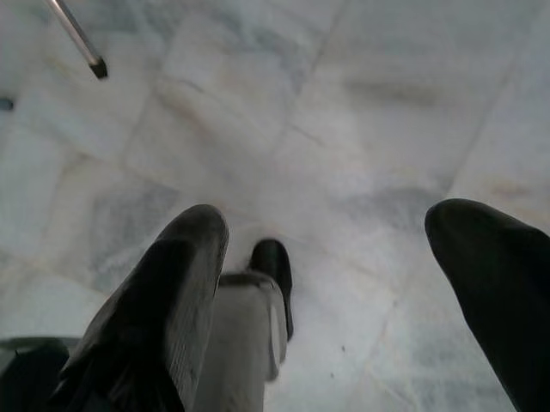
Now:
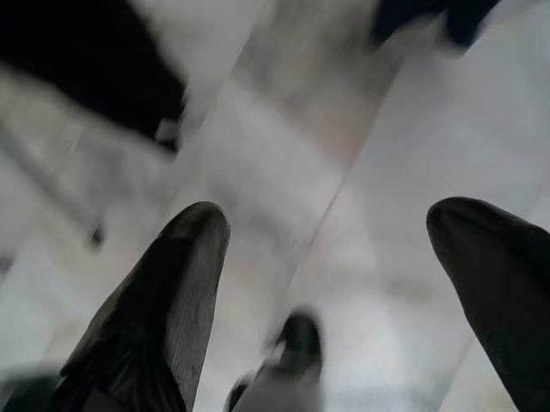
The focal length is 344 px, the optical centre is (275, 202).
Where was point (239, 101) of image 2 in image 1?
out of view
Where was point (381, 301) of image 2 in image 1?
[387, 109]
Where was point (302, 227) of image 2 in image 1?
[309, 44]
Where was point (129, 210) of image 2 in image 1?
[132, 40]
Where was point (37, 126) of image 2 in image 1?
out of view
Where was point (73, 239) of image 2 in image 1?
[76, 75]
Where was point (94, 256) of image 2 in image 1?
[99, 88]
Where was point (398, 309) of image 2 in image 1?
[403, 115]
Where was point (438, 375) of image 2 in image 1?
[441, 173]
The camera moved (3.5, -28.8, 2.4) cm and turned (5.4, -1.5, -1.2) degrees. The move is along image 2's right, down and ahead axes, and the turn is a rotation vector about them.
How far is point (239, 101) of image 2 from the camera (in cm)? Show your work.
In image 1: out of view, so can't triangulate
Depth ≈ 70.6 cm
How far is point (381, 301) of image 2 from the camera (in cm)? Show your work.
In image 1: (387, 109)
Lens distortion: small
Corrected for the turn = (387, 109) rotated by (-5.4, 1.5, 1.2) degrees = (396, 145)
Parallax in y = 145 - 301 = -156 px
Pixels from centre = 145 - 202 = -57 px
Depth = (focal length × move down - pixels from centre × move ahead) / parallax = (344 × (-28.8) - (-57) × 2.4) / (-156) = (-9907.2 - (-136.8)) / (-156) = -9770.4 / (-156) = 62.6 cm
